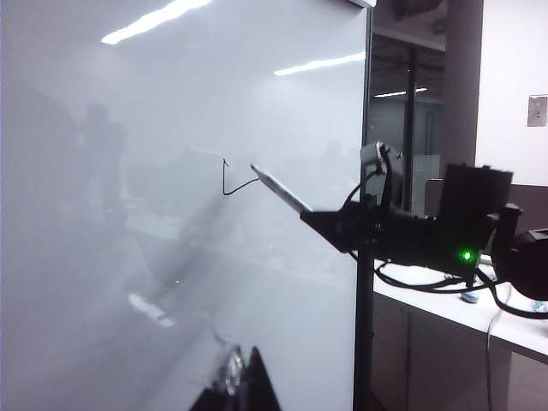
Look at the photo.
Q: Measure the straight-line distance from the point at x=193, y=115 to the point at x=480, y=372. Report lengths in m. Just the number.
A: 1.82
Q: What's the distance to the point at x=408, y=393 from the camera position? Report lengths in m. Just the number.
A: 1.70
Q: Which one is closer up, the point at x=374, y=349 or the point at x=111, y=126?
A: point at x=111, y=126
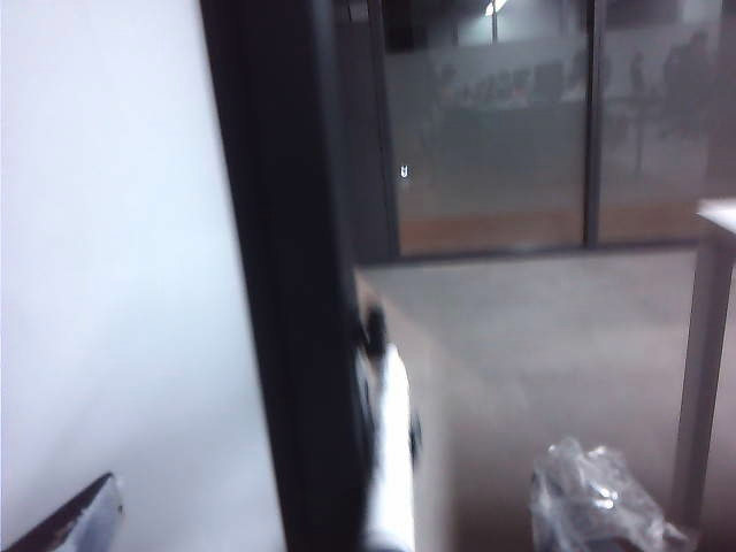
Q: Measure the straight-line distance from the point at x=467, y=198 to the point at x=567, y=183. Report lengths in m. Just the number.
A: 0.51
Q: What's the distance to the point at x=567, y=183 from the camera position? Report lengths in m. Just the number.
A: 2.73
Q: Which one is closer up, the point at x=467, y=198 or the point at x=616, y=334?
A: point at x=616, y=334
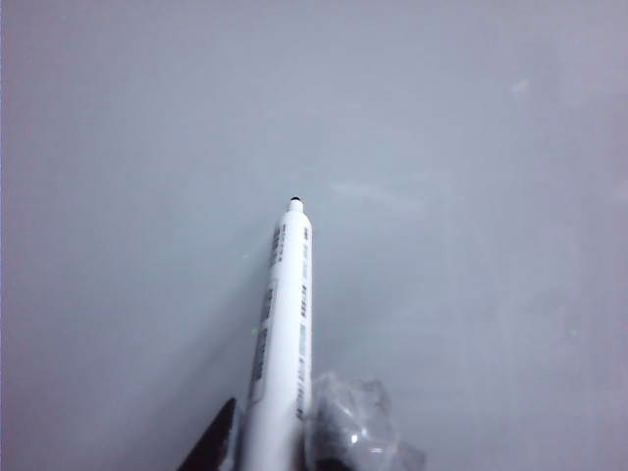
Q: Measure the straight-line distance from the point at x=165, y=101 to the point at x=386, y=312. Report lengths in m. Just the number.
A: 0.15
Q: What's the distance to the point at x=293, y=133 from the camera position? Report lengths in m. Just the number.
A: 0.21
